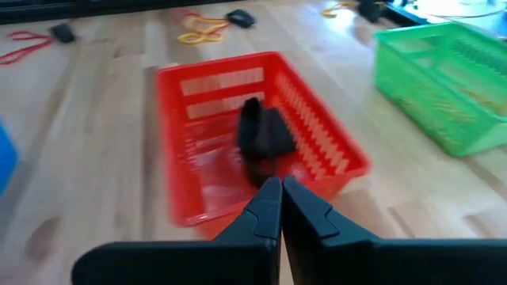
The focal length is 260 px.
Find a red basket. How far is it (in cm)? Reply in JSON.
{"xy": [207, 88], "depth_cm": 23.9}
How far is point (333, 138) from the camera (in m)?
0.174
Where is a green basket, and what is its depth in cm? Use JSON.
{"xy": [440, 64], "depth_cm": 31.1}
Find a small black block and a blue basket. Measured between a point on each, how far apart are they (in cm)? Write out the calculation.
Small black block: pixel (62, 34), depth ≈ 38.4 cm
Blue basket: pixel (8, 150), depth ≈ 21.0 cm
Difference in the image plane ≈ 19.2 cm
Depth difference = 38.4 - 21.0 = 17.4 cm
Distance = √(difference in the image plane² + depth difference²) = √(19.2² + 17.4²) = 25.9 cm
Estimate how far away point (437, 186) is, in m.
0.205
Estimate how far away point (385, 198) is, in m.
0.197
